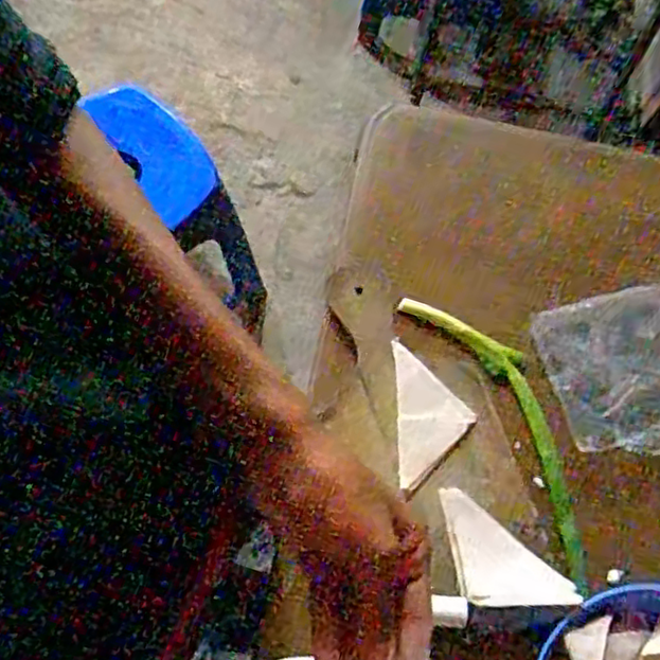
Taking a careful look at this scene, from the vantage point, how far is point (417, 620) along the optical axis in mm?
330

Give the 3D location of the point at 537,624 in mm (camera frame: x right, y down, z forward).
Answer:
(169, 240, 560)

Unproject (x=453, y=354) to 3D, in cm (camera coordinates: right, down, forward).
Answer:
(11.7, 2.3, 65.8)

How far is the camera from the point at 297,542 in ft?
1.102

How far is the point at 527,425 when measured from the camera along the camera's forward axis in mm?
647

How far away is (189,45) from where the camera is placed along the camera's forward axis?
1.679m

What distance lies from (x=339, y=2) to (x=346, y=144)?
0.422 metres

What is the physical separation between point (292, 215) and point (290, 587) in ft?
4.021

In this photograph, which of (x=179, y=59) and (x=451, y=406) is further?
(x=179, y=59)

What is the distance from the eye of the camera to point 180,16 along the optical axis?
1730mm

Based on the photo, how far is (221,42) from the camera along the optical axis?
167.7cm

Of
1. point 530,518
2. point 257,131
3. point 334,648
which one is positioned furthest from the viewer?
point 257,131

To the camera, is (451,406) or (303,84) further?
(303,84)

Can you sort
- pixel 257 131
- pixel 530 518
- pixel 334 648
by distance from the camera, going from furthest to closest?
1. pixel 257 131
2. pixel 530 518
3. pixel 334 648

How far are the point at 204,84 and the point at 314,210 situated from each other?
0.416 metres

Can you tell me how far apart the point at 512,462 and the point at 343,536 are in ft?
1.109

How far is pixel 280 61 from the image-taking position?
1.630 metres

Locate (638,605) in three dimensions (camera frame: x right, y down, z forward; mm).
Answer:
(257, 230, 577)

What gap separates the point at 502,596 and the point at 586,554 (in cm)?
9.9

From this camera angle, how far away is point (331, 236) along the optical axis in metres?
1.485

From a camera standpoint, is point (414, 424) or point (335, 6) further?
point (335, 6)

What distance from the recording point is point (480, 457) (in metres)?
0.624

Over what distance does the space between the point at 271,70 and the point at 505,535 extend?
4.282 ft
